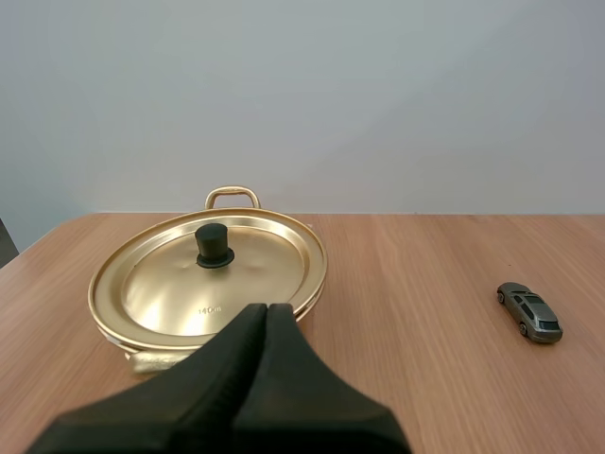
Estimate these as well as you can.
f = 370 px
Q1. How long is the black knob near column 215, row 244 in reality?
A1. I make the black knob near column 215, row 244 about 3.2 cm.

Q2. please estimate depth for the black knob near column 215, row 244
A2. It's roughly 25.6 cm from the lens.

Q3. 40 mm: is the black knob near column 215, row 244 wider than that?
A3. no

